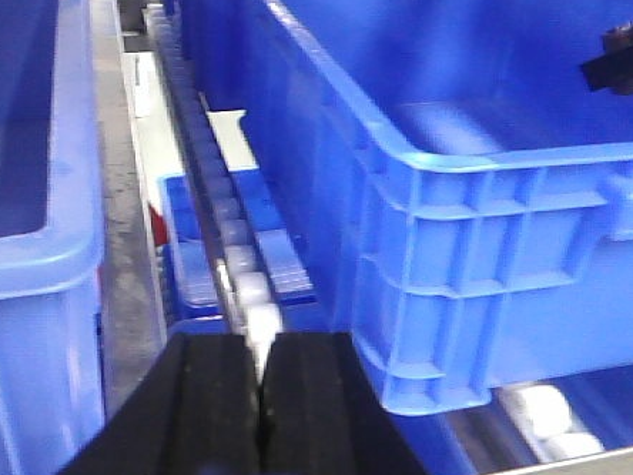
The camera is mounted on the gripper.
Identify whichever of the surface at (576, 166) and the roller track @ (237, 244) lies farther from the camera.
roller track @ (237, 244)

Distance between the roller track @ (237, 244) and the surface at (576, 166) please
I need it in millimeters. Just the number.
268

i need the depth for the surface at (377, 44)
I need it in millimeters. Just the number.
710

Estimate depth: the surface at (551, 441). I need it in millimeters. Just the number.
430

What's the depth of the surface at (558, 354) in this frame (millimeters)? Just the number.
430

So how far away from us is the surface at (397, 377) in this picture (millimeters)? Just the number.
400

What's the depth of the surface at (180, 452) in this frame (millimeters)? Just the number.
87

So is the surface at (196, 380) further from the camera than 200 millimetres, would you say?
nope

